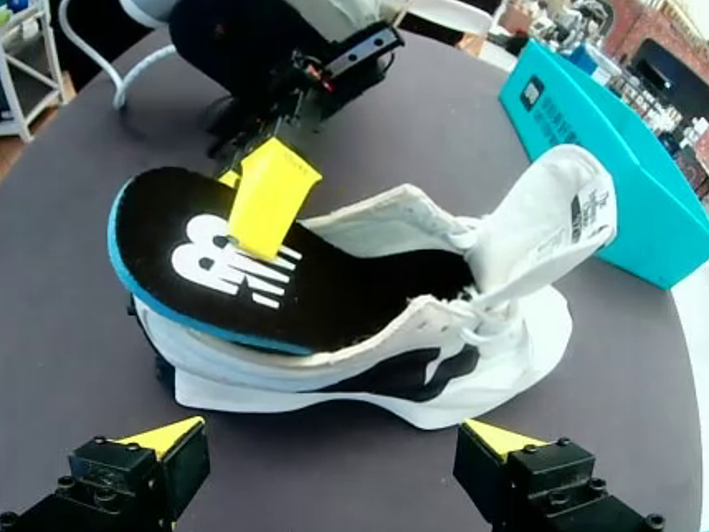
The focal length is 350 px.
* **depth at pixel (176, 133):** 12 inches
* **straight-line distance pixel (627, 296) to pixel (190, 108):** 23 inches
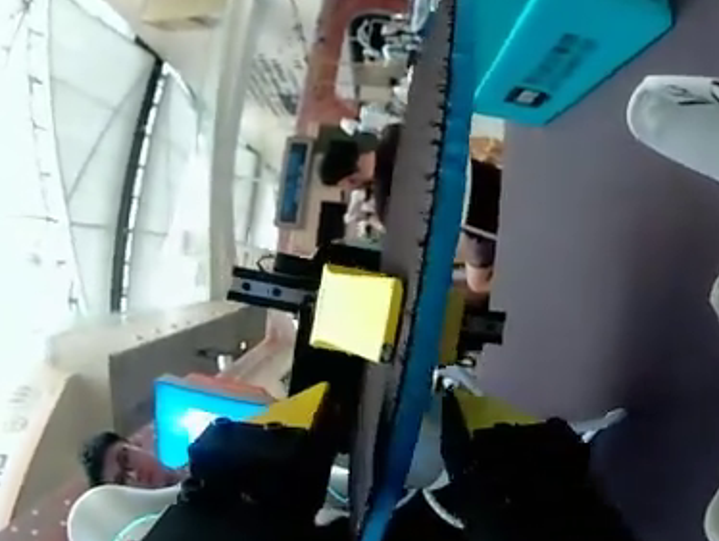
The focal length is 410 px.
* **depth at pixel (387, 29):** 203 inches
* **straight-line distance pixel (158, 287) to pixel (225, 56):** 182 inches
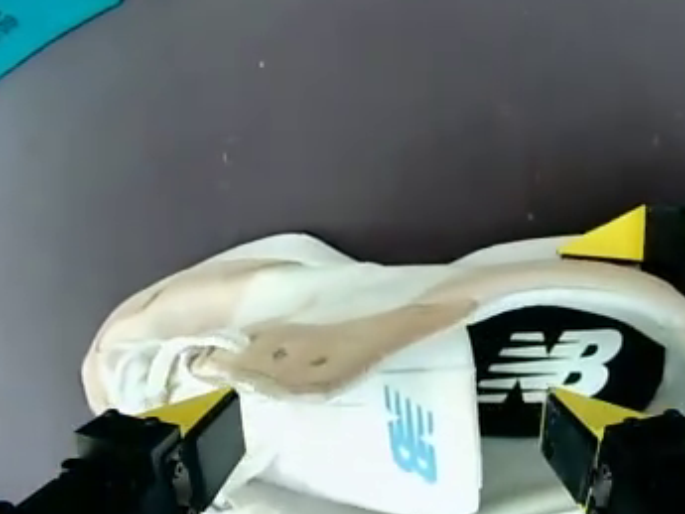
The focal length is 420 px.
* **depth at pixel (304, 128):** 8 inches
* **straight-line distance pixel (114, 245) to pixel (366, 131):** 7 inches
